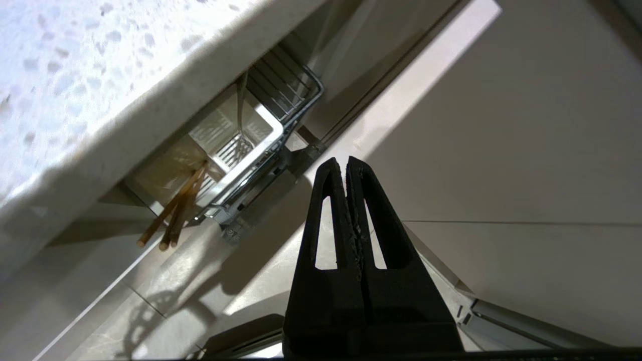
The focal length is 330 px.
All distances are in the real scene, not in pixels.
How far is pixel (170, 46) to pixel (66, 18)? Reply in plain English. -> The Euclidean distance from pixel (170, 46) to pixel (66, 18) measures 3.3 centimetres.
What's the z-distance of pixel (465, 307) from the camera? Reply in plain English. -> The camera sees pixel (465, 307) at a depth of 104.2 centimetres.
camera-to-pixel (484, 336) minus camera-to-pixel (49, 66)? Reply in plain English. -> Behind pixel (49, 66), at a greater camera distance, sits pixel (484, 336), by 85.2 centimetres.
Tell me if pixel (170, 46) is nearer to the camera than 8 centimetres. Return a boolean. -> false
What's the camera depth reading for pixel (398, 201)? Reply in plain English. -> The distance from the camera to pixel (398, 201) comes out to 88.4 centimetres.
Pixel (586, 44) closer than 60 centimetres to the lens? Return a boolean. -> true
Quick check: how far is pixel (586, 44) from pixel (484, 336)? Reply in plain English. -> Pixel (484, 336) lies at a distance from pixel (586, 44) of about 92.0 centimetres.
